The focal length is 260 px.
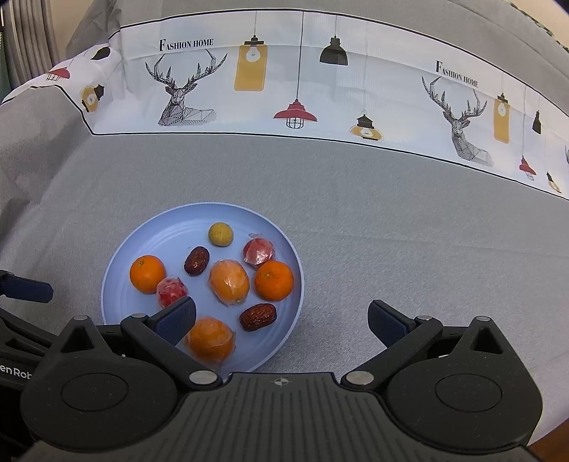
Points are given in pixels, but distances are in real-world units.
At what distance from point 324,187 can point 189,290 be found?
0.729 feet

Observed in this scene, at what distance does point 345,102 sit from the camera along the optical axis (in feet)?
1.555

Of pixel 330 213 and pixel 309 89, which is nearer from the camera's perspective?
pixel 330 213

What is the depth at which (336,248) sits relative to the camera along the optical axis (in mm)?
296

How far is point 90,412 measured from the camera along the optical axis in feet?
0.118

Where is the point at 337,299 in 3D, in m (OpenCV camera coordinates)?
(0.056, 0.061, 0.256)

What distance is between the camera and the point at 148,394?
1.85 inches

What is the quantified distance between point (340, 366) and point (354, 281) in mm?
93

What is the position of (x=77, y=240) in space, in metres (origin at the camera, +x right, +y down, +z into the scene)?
(-0.273, 0.004, 0.282)

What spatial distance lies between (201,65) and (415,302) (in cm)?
58.3

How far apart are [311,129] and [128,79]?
456mm

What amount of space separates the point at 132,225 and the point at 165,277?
119 mm

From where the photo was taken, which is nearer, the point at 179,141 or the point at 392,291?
the point at 392,291

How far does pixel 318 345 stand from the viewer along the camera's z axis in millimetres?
225

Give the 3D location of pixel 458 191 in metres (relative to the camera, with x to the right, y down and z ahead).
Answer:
(0.307, -0.080, 0.381)

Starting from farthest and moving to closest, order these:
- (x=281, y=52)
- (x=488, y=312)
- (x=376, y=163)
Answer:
(x=281, y=52)
(x=376, y=163)
(x=488, y=312)

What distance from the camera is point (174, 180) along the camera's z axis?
36.2cm

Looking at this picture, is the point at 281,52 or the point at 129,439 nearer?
the point at 129,439

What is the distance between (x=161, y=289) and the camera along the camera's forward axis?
0.220m

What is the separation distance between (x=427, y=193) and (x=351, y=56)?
0.320m

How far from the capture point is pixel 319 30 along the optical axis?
1.377 ft

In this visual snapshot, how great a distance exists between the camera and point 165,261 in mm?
269

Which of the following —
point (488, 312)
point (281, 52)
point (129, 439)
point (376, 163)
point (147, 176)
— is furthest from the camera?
point (281, 52)
